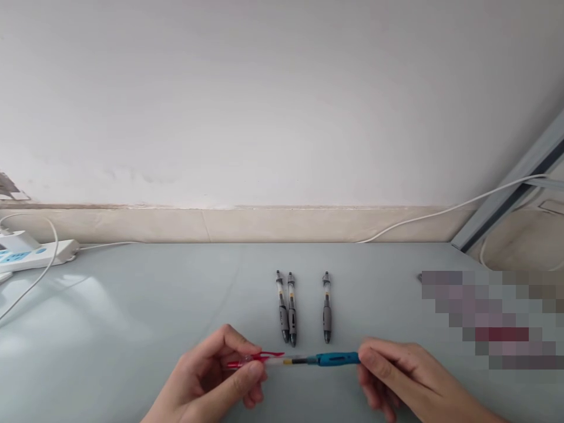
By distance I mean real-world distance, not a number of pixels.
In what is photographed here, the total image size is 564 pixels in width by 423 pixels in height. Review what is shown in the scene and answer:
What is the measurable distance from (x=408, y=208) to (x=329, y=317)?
0.352m

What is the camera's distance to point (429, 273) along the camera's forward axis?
348 millimetres

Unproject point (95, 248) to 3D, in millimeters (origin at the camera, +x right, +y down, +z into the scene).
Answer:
(-448, 119, 428)

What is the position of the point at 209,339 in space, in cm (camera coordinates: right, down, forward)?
(-7.2, 16.8, 18.1)

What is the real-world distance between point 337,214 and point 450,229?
30.5cm

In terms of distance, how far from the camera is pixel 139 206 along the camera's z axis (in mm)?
405

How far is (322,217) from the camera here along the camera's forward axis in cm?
43.4

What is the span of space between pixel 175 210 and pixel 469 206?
0.683 metres

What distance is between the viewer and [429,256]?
43.5 centimetres

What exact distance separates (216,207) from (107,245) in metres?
0.298

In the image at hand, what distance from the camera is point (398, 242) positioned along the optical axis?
1.658ft

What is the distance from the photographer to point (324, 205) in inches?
16.92

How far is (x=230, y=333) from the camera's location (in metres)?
0.184

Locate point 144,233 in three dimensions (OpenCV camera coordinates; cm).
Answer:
(-34.1, 7.3, 44.6)

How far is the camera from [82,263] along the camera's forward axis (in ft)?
1.459

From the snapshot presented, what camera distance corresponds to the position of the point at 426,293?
1.141 feet
